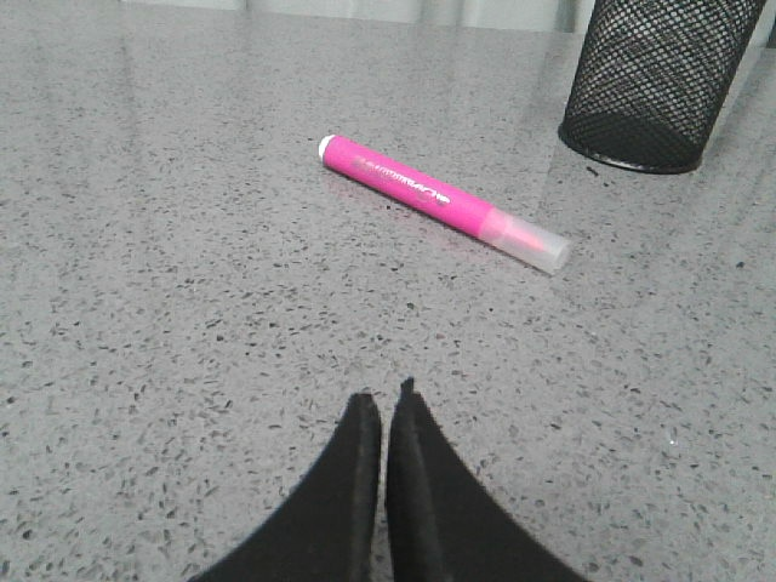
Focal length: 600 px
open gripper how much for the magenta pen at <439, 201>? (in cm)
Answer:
1.6
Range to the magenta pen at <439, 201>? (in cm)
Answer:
26.1
